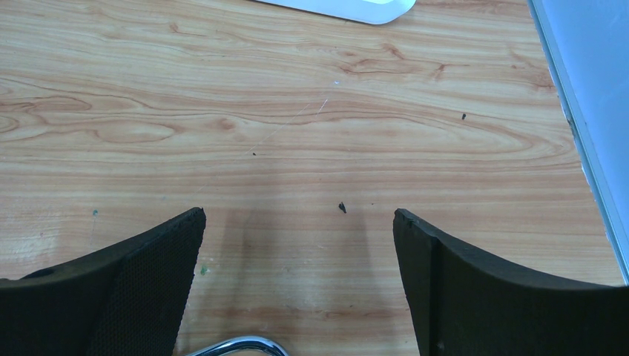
Which one is less deep in the scene, point (343, 119) or point (422, 282)? Return JSON.
Answer: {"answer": "point (422, 282)"}
Say whether point (23, 102) sits closer to the lens than point (423, 315) does. Return JSON.
Answer: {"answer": false}
Could you figure out which of point (245, 88) and point (282, 236) is farther away? Return JSON.
Answer: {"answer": "point (245, 88)"}
I'd like the distance from the camera to point (364, 305). I need it in centimeters. Return JSON.
Answer: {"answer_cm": 17.6}
